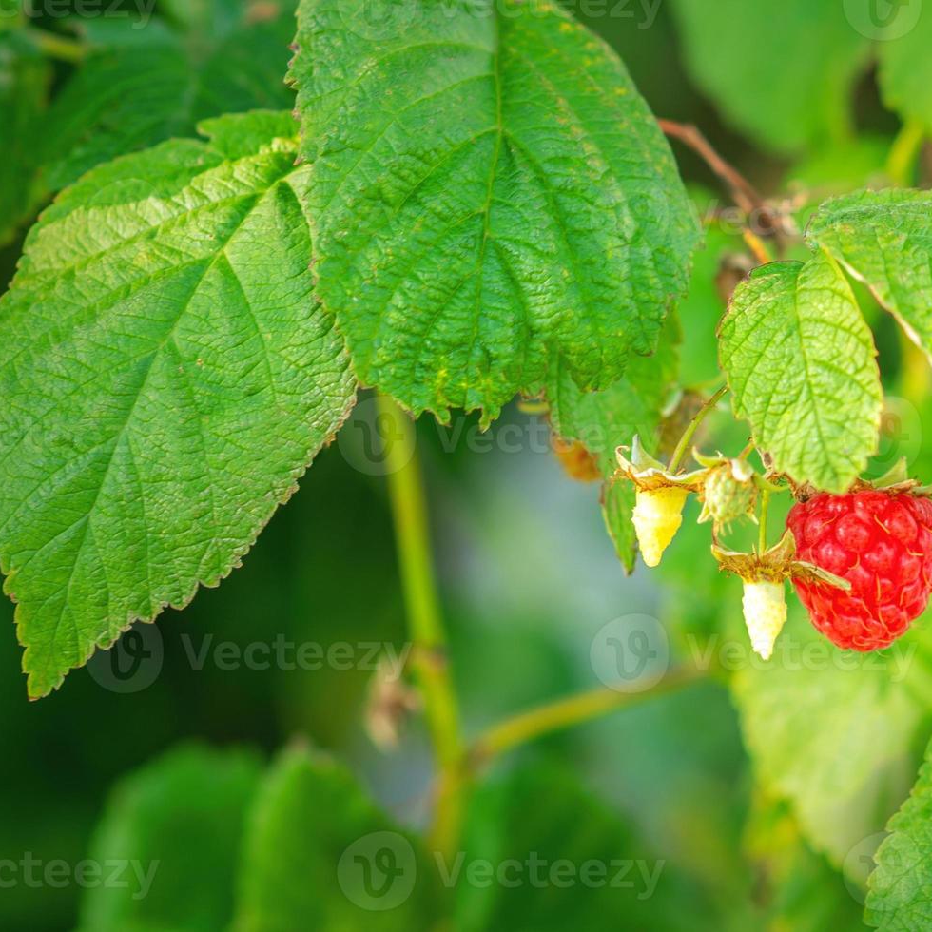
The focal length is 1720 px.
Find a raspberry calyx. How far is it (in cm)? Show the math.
Location: (655, 499)
Endpoints: (638, 437), (660, 560)
Span in pixels = sqrt((660 - 638)**2 + (560 - 437)**2) = 125 px
Real span ~ 1.4 cm
Depth = focal length * real span / span in pixels = 1720 * 1.4 / 125 = 19.3 cm
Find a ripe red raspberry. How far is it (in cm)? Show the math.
Location: (869, 562)
Endpoints: (859, 650), (876, 489)
Span in pixels = sqrt((876 - 859)**2 + (650 - 489)**2) = 162 px
Real span ~ 1.9 cm
Depth = focal length * real span / span in pixels = 1720 * 1.9 / 162 = 20.2 cm
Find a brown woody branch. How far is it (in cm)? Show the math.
Location: (734, 184)
Endpoints: (659, 119), (786, 242)
Span in pixels = sqrt((786 - 659)**2 + (242 - 119)**2) = 177 px
Real span ~ 2.3 cm
Depth = focal length * real span / span in pixels = 1720 * 2.3 / 177 = 22.4 cm
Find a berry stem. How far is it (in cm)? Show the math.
Location: (427, 626)
Endpoints: (394, 399), (456, 844)
Span in pixels = sqrt((456 - 394)**2 + (844 - 399)**2) = 449 px
Real span ~ 7.8 cm
Depth = focal length * real span / span in pixels = 1720 * 7.8 / 449 = 29.9 cm
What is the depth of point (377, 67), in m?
0.200
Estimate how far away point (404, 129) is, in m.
0.198
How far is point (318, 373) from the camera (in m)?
0.197
